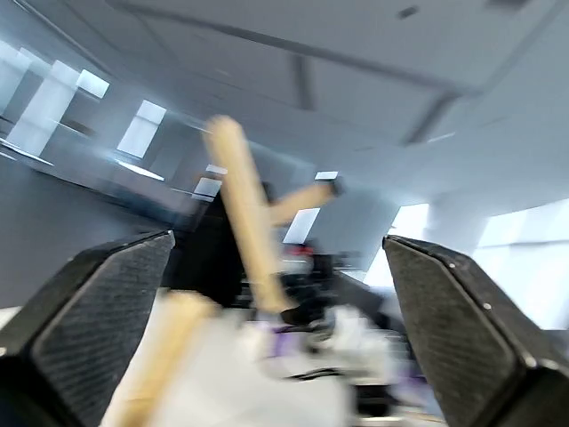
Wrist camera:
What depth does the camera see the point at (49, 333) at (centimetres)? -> 5.1 cm
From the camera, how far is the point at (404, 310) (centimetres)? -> 7.6 cm
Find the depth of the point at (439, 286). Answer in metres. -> 0.069 m
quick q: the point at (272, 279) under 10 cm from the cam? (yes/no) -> no
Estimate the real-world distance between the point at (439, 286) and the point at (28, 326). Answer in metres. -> 0.091 m
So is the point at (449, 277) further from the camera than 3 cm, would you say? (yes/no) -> yes
